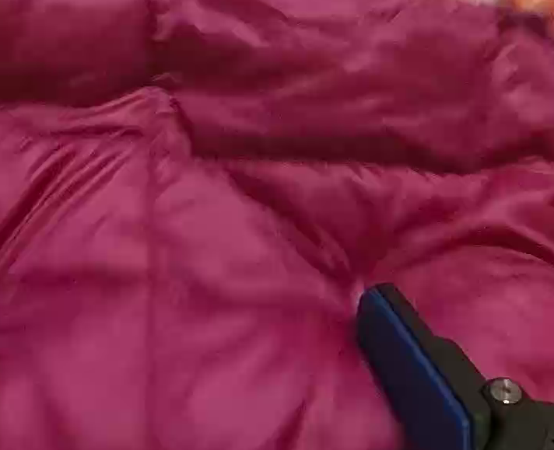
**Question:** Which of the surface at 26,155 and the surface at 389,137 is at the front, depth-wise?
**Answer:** Going with the surface at 26,155.

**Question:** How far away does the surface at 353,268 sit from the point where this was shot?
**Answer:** Maybe 0.124 m.

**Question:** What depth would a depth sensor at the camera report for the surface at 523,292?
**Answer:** About 0.117 m from the camera.

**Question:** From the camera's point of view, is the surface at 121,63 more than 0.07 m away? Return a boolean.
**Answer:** true

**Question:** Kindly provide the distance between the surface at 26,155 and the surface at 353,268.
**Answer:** My estimate is 0.090 m.

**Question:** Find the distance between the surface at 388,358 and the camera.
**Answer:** It's roughly 0.098 m from the lens.

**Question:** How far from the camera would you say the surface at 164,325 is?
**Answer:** Its depth is about 0.097 m.

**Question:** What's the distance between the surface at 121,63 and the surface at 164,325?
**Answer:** Straight line: 0.074 m.

